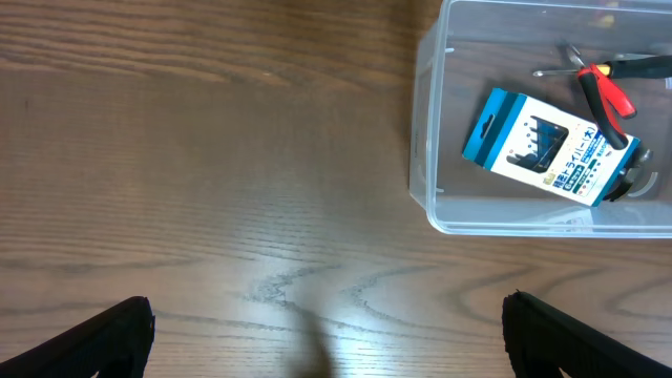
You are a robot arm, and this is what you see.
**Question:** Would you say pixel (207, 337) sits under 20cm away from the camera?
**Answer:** No.

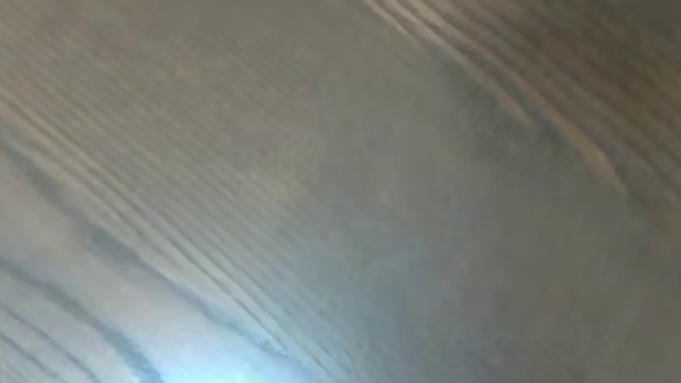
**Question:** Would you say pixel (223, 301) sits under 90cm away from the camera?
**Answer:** Yes.

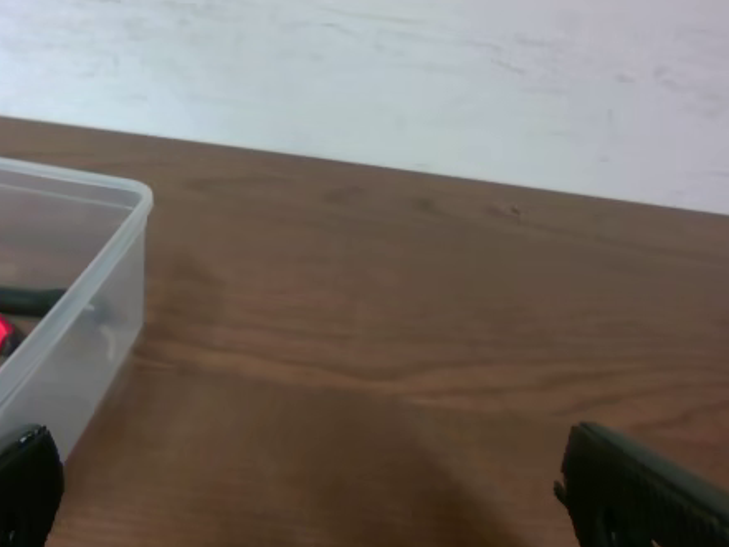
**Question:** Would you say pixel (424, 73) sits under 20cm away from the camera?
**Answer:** No.

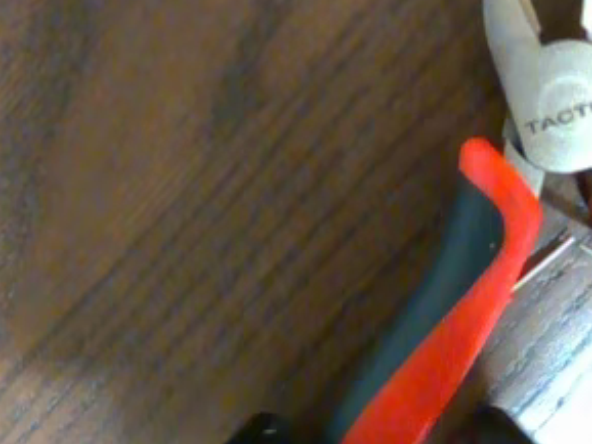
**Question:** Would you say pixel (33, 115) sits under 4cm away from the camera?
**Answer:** No.

